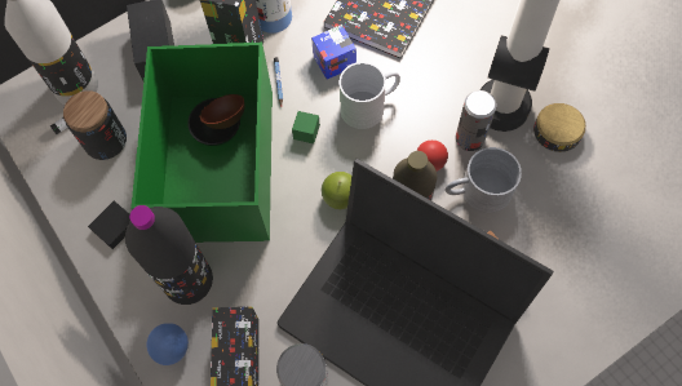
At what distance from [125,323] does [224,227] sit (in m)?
0.23

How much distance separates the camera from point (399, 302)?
1261mm

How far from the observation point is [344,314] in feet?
4.12

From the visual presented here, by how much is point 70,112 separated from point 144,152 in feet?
0.57

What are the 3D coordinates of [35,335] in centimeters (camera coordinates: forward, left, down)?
(88.2, 36.2, 16.9)

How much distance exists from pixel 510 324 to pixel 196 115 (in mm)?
666

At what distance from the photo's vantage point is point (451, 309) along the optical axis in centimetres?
125.5

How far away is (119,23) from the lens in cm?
150.4

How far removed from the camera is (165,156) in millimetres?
1375

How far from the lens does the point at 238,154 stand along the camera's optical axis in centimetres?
138.2

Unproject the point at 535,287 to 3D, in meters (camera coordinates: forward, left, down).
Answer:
(1.123, -0.281, 0.136)

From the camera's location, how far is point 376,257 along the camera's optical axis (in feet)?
4.24

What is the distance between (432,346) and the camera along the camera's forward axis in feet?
4.04

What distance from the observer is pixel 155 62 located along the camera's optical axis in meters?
1.31

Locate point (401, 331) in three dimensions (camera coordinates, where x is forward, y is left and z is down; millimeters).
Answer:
(1243, -96, 224)

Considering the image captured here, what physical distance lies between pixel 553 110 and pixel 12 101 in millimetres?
1026
